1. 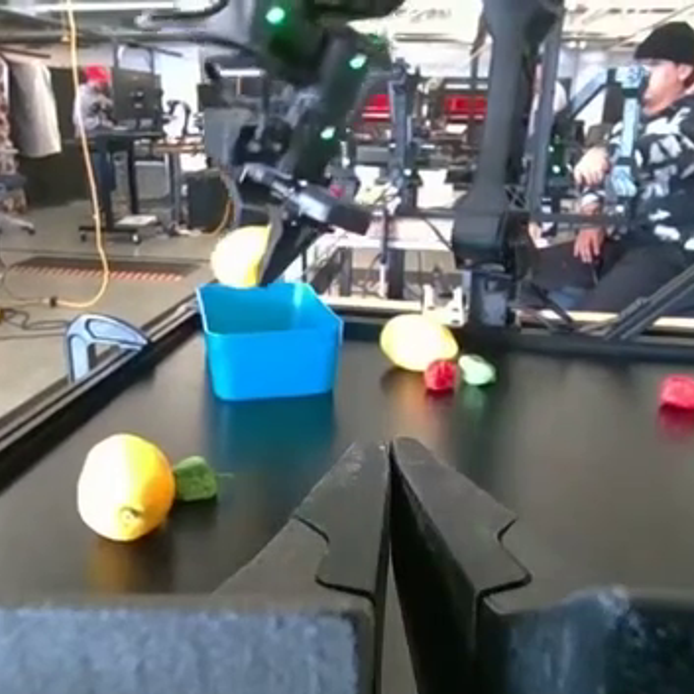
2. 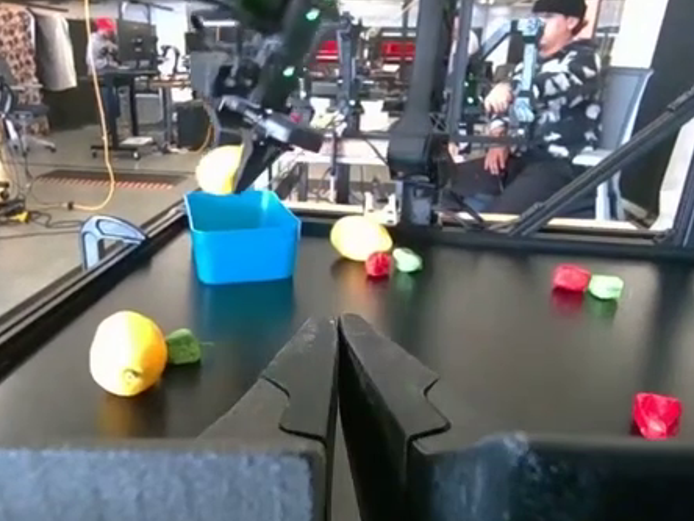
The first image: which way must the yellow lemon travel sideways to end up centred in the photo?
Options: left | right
right
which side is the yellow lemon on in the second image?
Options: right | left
left
